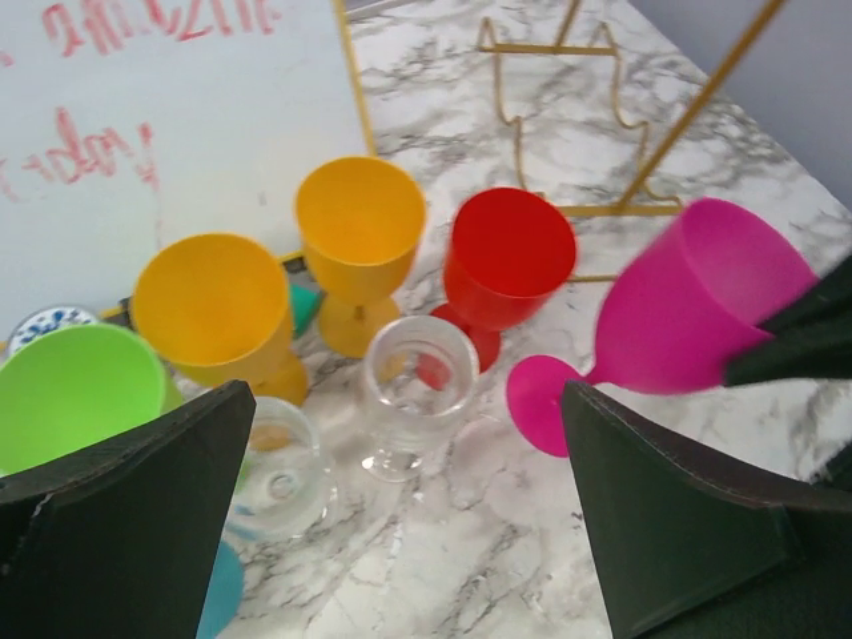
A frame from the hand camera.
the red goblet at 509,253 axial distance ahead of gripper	8 in
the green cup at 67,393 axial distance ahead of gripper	3 in
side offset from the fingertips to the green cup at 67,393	8 in left
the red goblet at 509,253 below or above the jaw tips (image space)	above
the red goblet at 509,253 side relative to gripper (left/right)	right
